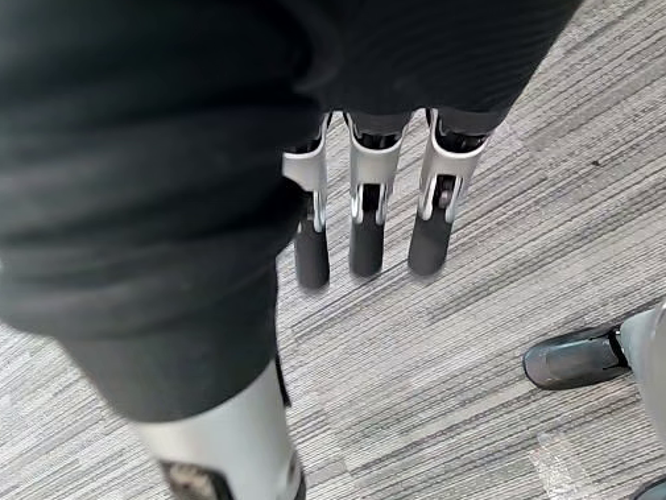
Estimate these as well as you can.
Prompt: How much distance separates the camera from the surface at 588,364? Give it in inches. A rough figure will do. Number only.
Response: 19

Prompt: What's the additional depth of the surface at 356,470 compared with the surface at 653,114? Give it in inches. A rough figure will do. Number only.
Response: 4

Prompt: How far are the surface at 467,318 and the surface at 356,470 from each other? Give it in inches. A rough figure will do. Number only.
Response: 11

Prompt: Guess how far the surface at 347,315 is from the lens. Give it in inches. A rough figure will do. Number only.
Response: 25

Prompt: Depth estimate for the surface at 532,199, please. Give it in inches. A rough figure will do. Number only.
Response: 21

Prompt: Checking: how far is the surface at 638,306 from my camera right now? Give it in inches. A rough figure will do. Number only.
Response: 19

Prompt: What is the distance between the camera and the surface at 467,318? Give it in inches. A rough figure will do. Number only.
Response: 22

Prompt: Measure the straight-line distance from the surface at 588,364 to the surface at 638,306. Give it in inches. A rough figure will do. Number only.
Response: 4

